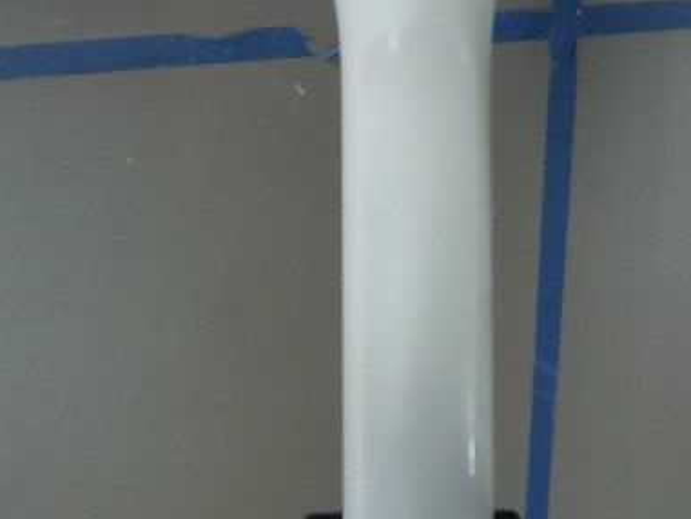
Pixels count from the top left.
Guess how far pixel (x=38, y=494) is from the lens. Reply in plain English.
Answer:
The depth is 31.4 cm.
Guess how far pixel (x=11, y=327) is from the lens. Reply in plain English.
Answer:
The depth is 28.7 cm.
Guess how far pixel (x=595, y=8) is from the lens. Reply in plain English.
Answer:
The depth is 27.0 cm.
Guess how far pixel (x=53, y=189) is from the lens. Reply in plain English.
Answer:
The depth is 27.1 cm.
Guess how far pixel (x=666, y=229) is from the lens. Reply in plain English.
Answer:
The depth is 30.4 cm.
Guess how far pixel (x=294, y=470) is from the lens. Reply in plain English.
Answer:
The depth is 32.5 cm.
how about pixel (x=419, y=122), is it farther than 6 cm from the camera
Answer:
Yes
